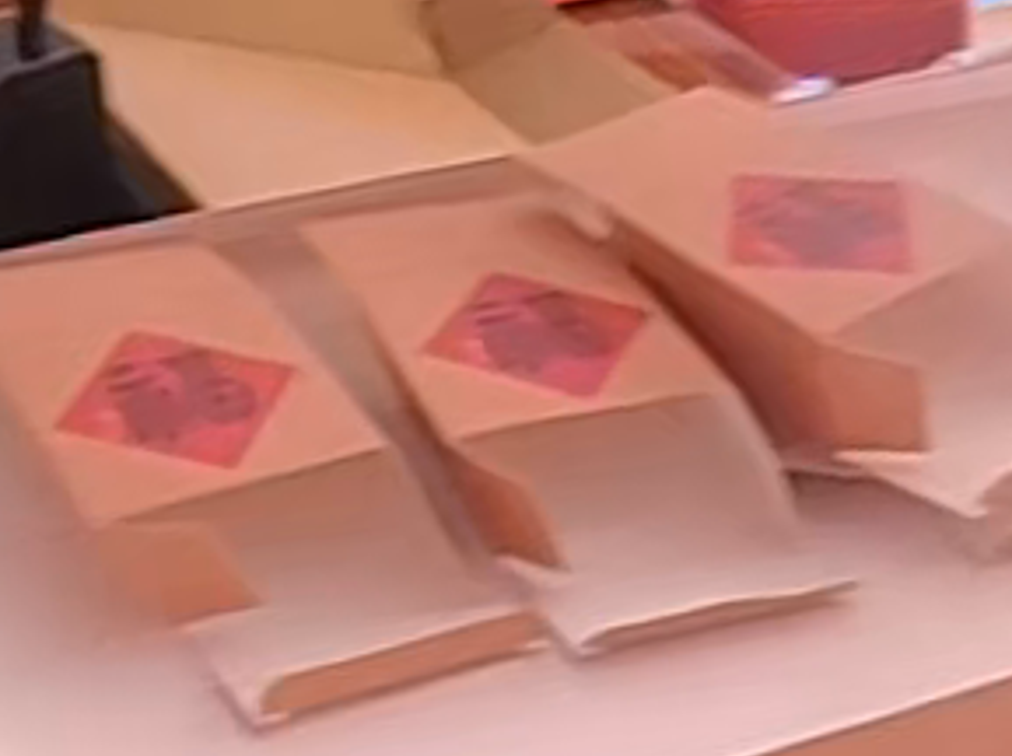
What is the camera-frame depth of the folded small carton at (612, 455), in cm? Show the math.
Opposite edges: (311, 228), (842, 591)
Physical size across the view ≈ 18.5 cm
Apparent size = √((842 − 311)² + (591 − 228)²) = 643 px
Focal length ≈ 2090 px
Distance from the camera = focal length × physical size ÷ apparent size = 2090 × 18.5 ÷ 643 = 60.1 cm
